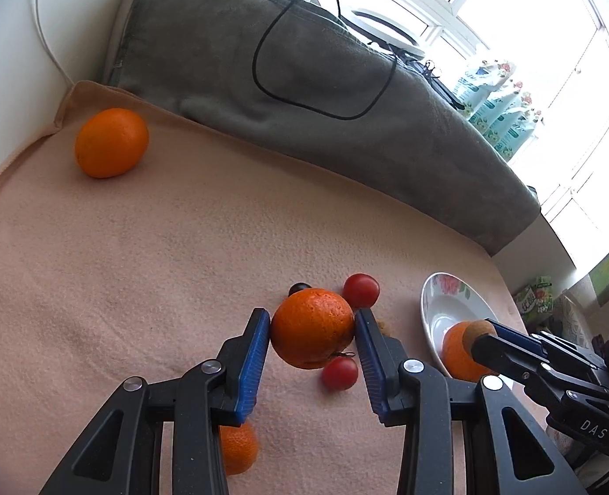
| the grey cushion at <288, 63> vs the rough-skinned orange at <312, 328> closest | The rough-skinned orange. |
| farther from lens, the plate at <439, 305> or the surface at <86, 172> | The plate at <439, 305>. |
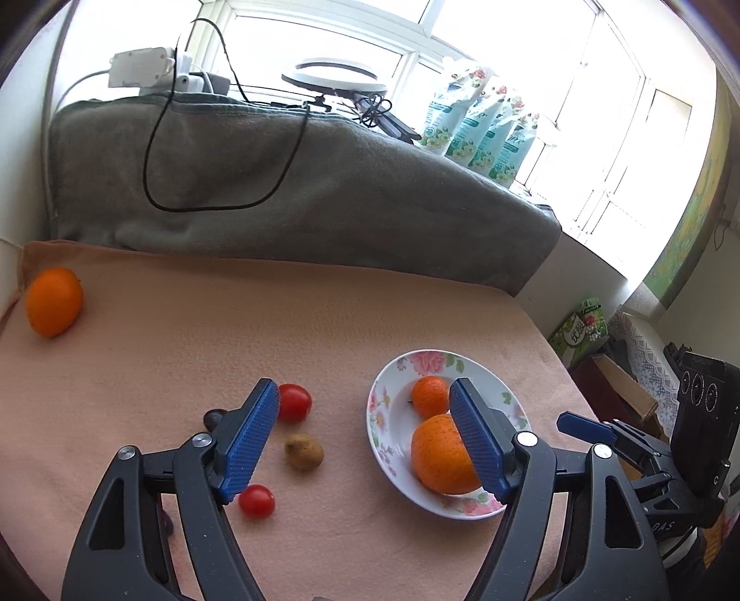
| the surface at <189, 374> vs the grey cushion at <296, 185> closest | The surface at <189, 374>. |
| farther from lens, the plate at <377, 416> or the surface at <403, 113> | The surface at <403, 113>. |
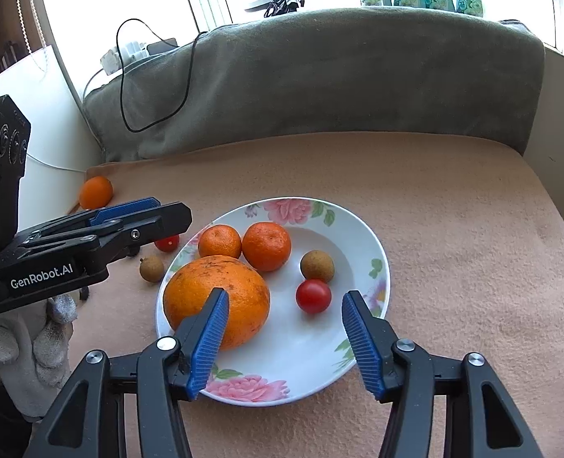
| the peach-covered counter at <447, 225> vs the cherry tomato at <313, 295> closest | The cherry tomato. |
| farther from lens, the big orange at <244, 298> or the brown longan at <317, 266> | The brown longan. |
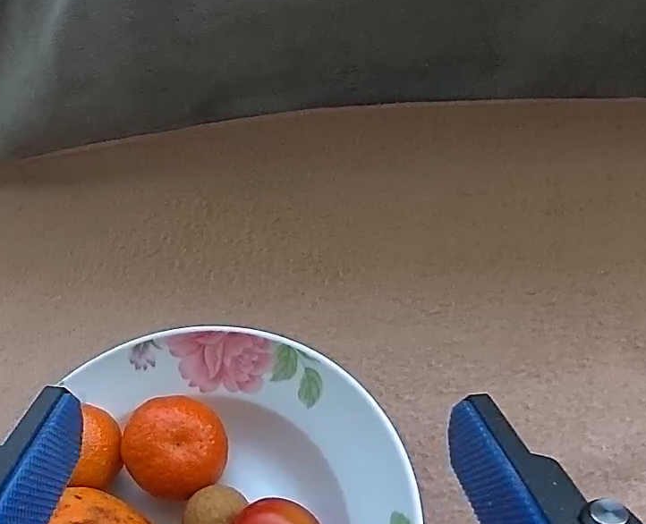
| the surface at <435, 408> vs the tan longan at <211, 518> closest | The tan longan at <211, 518>. |
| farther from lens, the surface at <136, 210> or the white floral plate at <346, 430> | The surface at <136, 210>. |
